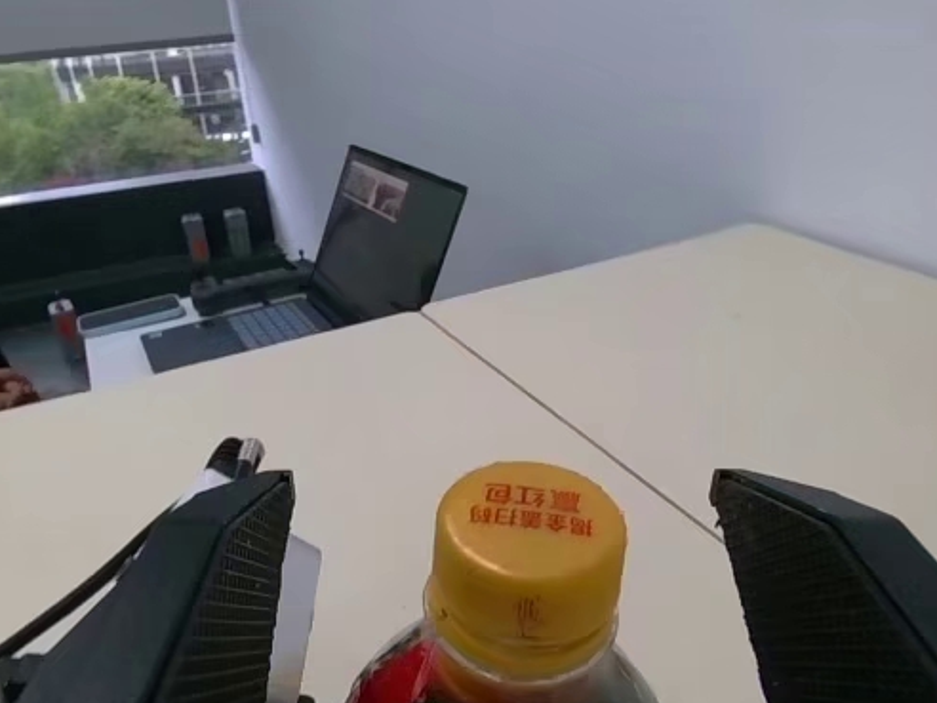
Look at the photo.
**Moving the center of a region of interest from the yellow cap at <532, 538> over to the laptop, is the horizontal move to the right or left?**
Left

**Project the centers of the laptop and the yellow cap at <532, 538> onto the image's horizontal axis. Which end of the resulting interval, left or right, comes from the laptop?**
Left

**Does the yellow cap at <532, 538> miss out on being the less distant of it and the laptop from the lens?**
No

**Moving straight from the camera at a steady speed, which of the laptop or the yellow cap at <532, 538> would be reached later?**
The laptop

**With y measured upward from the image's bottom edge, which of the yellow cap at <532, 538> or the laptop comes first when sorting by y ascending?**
The yellow cap

